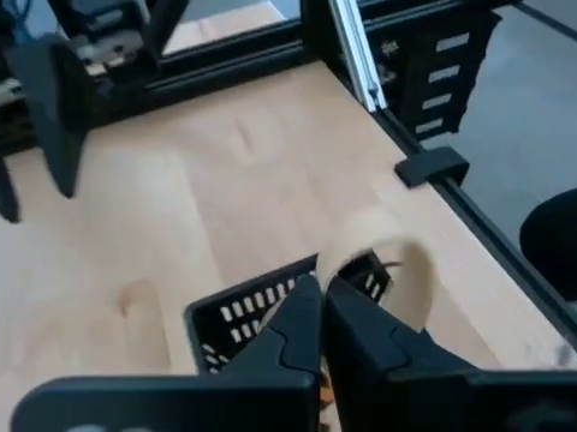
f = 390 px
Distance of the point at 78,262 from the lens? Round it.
12 inches.

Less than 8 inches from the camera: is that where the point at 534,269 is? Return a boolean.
False

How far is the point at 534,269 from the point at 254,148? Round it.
10 inches.

